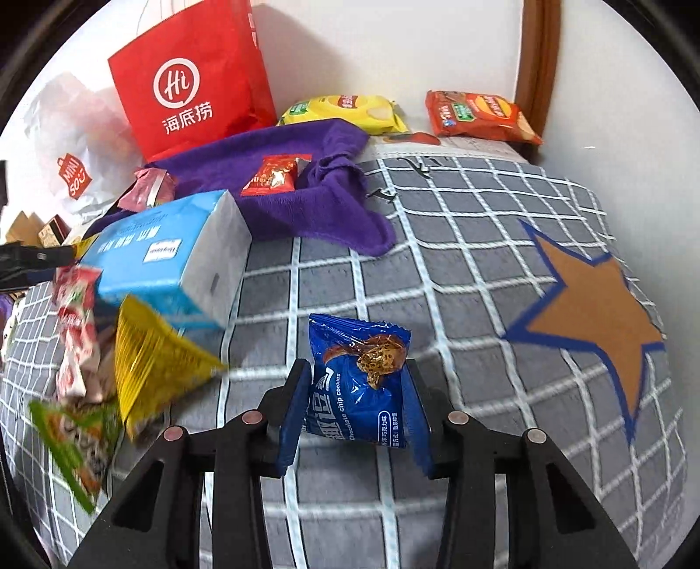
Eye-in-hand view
Please verify whether the lens is less than 130 millimetres from the surface at <310, 219>. Write 1 for yes and 0 for no.
0
Now determine: the surface at <323, 187> or the surface at <442, 361>, which is farther from the camera?
surface at <323, 187>
Where along the depth axis is the surface at <249, 167>, counting from the camera (millimetres)? No need to be exact. Digits only.
292
If I'm looking through this camera, how far away is the surface at <373, 300> (millimetres)? No need to be exact. Digits only.
162
If I drew a straight line from the surface at <442, 361> to the surface at <373, 300>, how long would it be (millimetres)? No need to be exact. Digits only.
55
How far back from the lens is the surface at <312, 326> (millimetres)? No need to be exact. Digits only.
128
What's the distance to the surface at <317, 233> from the camera position (millimetres)? No need to be exact. Digits only.
197
Q: distance between the surface at <317, 233> and the surface at <249, 167> (millimetres)? No need to be exact. Digits only.
184
